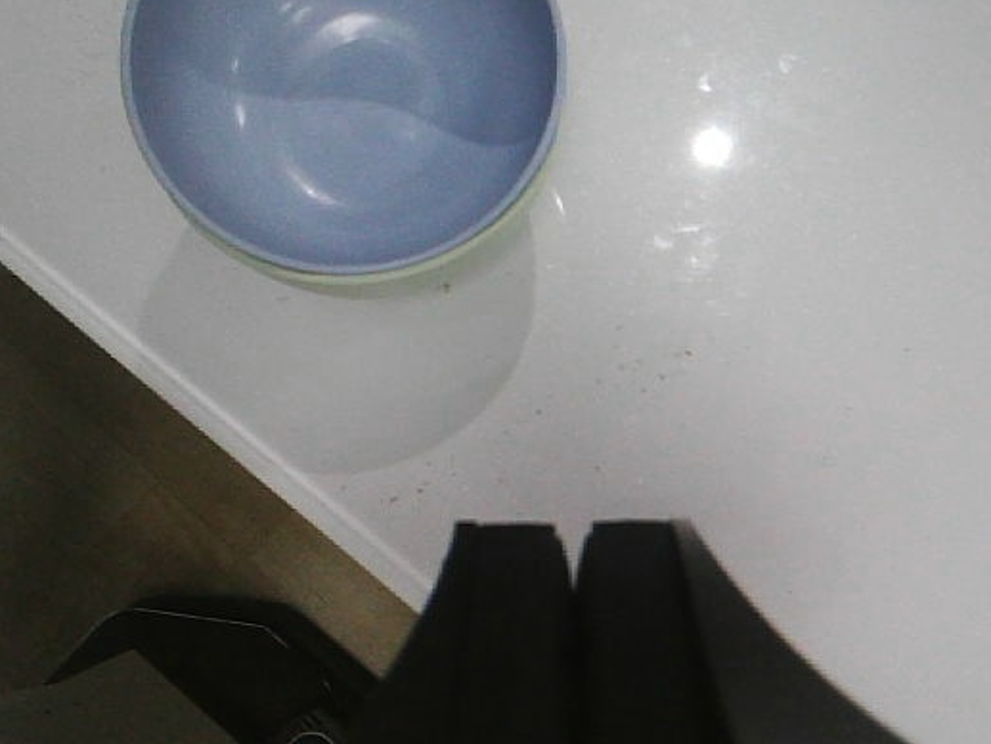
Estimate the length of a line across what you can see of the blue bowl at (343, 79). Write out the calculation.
Actual size ≈ 13.2 cm
Edge pixels: (125, 89), (559, 89)
Size in pixels = 559 - 125 = 434 px
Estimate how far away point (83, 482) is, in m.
1.070
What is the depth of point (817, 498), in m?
0.320
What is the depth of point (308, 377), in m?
0.335
